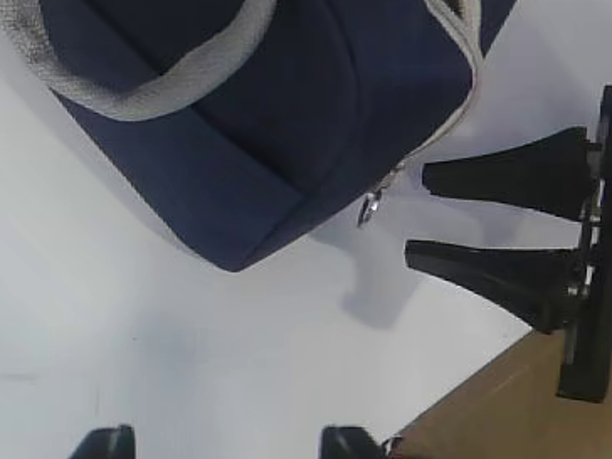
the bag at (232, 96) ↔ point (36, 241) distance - 7.4 inches
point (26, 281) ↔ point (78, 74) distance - 5.6 inches
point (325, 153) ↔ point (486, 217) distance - 9.5 inches
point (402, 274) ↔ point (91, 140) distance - 7.3 inches
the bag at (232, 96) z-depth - 11.0 inches
